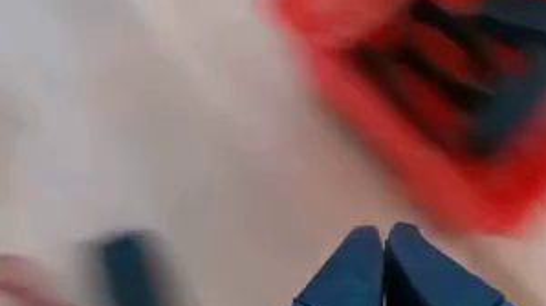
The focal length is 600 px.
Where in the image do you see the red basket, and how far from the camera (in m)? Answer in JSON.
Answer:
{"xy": [523, 37], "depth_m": 0.236}

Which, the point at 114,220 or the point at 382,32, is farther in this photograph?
the point at 382,32

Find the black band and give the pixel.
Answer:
(132, 299)

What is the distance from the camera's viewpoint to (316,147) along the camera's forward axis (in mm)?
239

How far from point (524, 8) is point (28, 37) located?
0.21m

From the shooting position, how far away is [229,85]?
0.25 m

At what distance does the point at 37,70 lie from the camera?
252mm

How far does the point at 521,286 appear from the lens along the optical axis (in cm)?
21.6

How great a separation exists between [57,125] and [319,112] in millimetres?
104

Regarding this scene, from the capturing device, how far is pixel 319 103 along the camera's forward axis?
9.69 inches

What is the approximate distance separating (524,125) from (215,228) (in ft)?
0.41

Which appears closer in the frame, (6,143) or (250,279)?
(250,279)

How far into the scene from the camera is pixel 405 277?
8.0 cm

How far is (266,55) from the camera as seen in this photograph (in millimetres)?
255

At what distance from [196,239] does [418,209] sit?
85mm

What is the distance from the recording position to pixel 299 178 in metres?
0.23

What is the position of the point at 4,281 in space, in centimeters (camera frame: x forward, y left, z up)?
(21.8, 9.3, -4.5)

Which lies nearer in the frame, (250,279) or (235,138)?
(250,279)

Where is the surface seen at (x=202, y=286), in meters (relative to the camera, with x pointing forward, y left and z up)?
(0.217, 0.024, -0.048)
